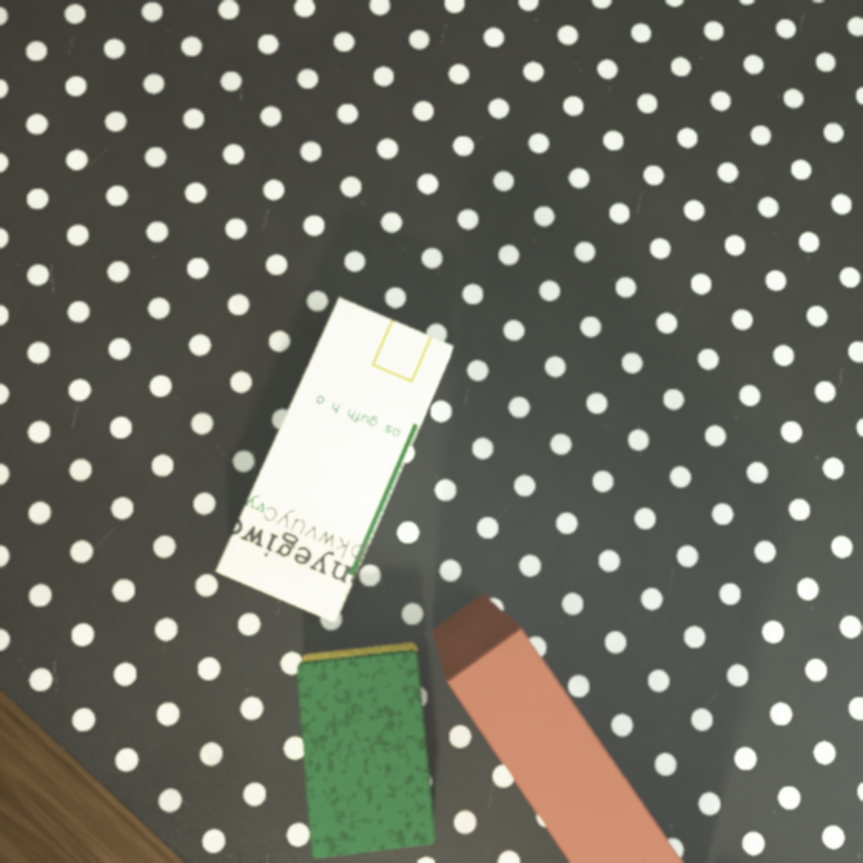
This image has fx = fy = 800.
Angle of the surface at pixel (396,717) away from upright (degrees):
90
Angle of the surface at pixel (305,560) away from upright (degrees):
90
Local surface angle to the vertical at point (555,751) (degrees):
90
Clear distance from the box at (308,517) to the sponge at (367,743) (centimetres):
2
